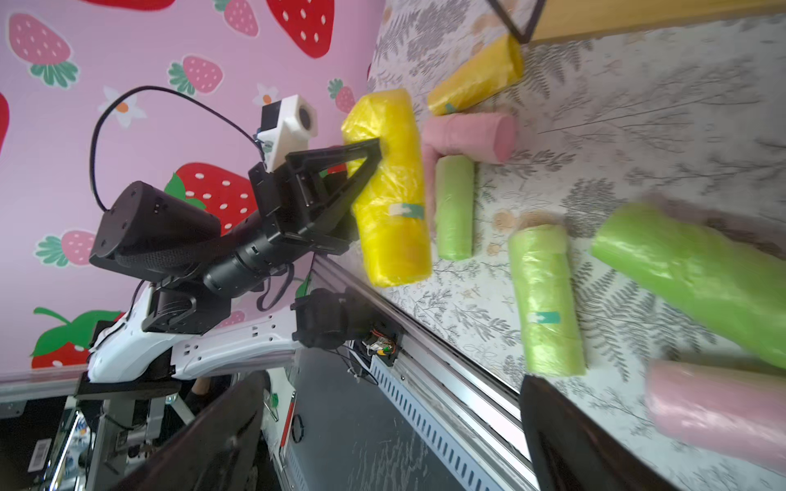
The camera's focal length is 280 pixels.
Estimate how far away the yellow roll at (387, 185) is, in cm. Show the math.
Real size ≈ 13.8 cm
Opposite edges: (375, 93), (401, 284)
Apparent size = √((401 − 375)² + (284 − 93)²) = 193 px
Depth = focal length × real size / apparent size = 280 × 13.8 / 193 = 20.0 cm
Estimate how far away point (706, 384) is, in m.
0.192
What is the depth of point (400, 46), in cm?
59.8
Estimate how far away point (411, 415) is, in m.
0.432
